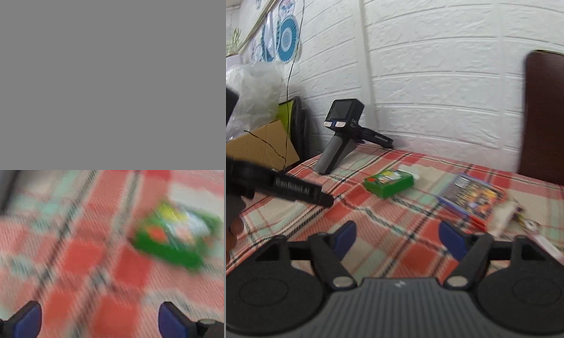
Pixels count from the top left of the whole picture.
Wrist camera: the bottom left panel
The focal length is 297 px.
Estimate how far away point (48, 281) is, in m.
0.233
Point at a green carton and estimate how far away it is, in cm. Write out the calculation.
Position in the image: (175, 236)
Edges: (142, 219), (209, 246)
Size in the image = sqrt((209 - 142)^2 + (246 - 219)^2) = 72 px
Real size: about 6.2 cm
Depth = focal length * real size / size in the image = 297 * 6.2 / 72 = 25.6 cm
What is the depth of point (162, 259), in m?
0.247
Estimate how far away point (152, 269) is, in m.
0.241
